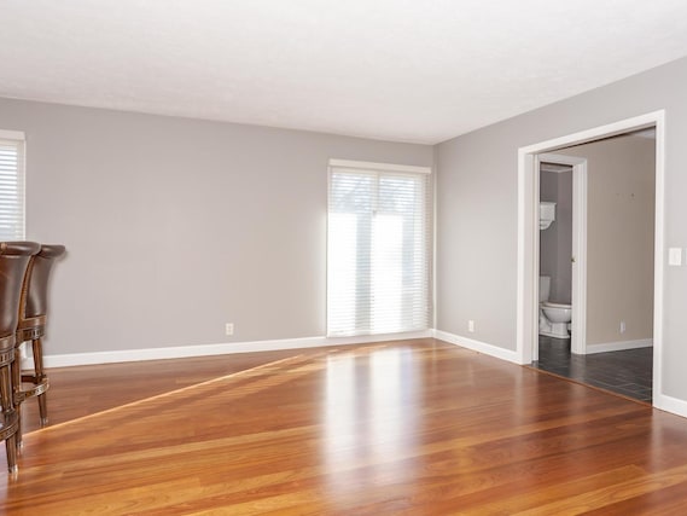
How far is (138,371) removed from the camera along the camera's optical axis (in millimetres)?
4330

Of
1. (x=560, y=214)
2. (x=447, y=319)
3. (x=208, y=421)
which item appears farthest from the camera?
(x=560, y=214)

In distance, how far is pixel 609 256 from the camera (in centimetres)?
534

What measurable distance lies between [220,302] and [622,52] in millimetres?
4254

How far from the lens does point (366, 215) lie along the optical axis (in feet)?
18.8

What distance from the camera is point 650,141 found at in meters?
5.56

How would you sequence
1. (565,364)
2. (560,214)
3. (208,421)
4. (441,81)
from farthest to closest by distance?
(560,214)
(565,364)
(441,81)
(208,421)

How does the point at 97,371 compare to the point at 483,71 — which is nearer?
the point at 483,71

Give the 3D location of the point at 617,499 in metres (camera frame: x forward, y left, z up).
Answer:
(2.19, -1.29, -1.14)

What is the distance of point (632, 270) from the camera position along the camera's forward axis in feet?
17.9

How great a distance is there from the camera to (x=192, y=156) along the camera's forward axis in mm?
4945

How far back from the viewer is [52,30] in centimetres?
295

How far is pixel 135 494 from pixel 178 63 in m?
2.91

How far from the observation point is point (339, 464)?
8.19 feet

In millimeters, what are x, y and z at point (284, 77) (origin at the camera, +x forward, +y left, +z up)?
(3748, 485, 1472)

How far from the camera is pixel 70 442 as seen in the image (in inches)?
107

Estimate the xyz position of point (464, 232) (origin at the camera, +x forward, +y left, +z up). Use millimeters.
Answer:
(5671, -1483, 312)

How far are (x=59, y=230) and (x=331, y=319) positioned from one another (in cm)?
303

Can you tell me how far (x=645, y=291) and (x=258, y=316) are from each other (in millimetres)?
4571

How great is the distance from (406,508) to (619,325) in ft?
14.5

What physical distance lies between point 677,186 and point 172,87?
4066mm

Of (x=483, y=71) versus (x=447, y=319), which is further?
(x=447, y=319)

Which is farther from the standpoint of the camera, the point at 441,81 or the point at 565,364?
the point at 565,364
